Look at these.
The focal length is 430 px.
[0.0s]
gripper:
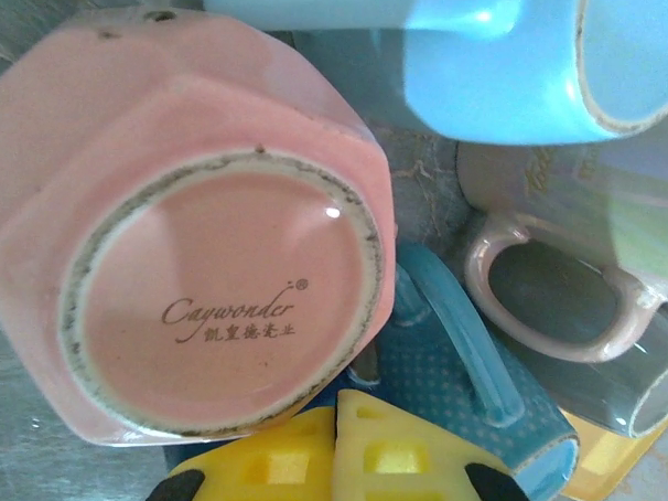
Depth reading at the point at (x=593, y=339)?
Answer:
Depth: 6.6 inches.
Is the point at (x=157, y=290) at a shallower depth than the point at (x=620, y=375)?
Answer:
yes
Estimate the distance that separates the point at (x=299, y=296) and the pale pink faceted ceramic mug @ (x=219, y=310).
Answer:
~0.5 inches
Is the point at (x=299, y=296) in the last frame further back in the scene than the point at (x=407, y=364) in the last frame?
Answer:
no
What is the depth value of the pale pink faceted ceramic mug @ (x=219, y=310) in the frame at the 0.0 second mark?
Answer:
About 2.8 inches from the camera.
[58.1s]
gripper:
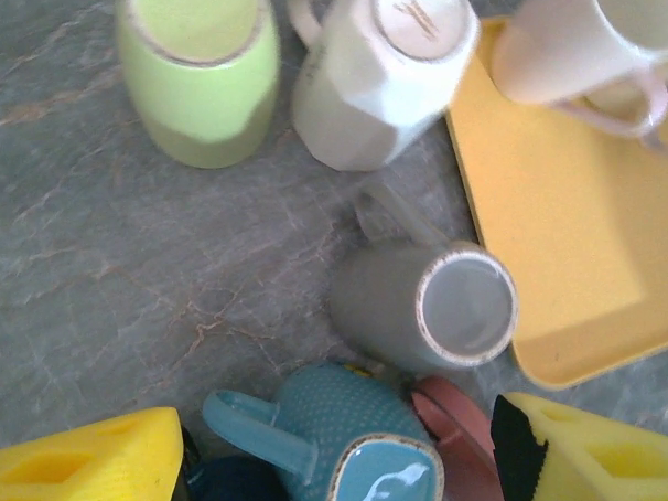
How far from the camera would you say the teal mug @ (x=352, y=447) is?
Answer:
It's 6.9 inches away.
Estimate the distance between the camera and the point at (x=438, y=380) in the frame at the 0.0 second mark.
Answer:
Its depth is about 7.1 inches.
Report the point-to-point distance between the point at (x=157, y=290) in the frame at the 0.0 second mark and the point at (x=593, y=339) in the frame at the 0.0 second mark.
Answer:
roughly 6.6 inches
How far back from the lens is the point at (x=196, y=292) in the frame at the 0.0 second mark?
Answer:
Estimated at 2.7 inches.
